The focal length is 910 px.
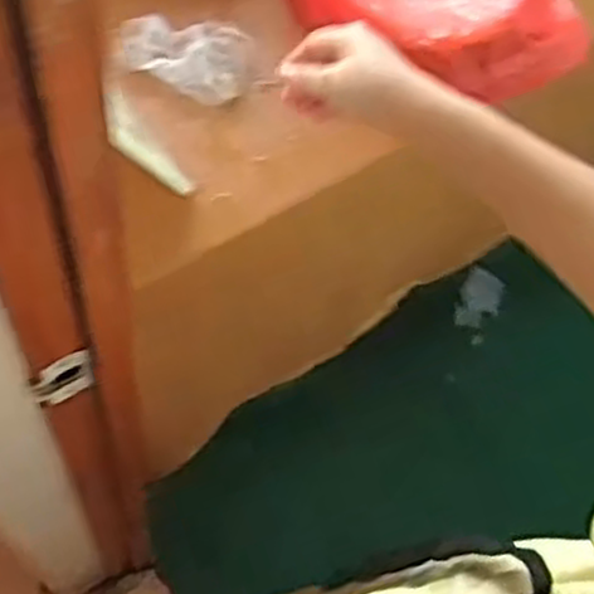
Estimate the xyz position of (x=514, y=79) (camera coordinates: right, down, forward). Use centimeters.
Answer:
(22.0, -22.2, 92.3)

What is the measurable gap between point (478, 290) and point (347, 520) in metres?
0.53

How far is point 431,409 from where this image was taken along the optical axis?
176.7cm

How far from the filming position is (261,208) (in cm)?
86.2

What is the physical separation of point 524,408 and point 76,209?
1418 millimetres

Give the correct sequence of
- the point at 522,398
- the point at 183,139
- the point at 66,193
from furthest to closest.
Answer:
the point at 522,398 > the point at 183,139 > the point at 66,193

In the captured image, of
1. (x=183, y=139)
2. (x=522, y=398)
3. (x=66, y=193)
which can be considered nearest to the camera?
(x=66, y=193)

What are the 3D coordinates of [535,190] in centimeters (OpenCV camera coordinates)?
(13.0, -6.0, 51.3)

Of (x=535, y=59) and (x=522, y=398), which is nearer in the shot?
(x=535, y=59)

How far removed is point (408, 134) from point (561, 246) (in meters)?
0.11

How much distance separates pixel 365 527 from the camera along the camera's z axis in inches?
72.89

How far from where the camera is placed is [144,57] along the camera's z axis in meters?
0.86

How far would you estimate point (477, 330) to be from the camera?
5.467 ft

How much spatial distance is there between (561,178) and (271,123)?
0.41 meters

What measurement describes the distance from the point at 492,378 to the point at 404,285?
1.095 feet

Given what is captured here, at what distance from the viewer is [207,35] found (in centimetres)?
87.2

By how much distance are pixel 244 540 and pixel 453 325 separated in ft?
1.97

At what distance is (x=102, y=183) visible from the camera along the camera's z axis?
0.35m

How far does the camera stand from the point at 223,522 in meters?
1.88

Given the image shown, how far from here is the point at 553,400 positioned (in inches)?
64.80

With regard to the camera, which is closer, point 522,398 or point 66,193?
point 66,193

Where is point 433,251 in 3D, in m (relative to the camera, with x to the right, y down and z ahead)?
(0.205, -0.075, 1.416)
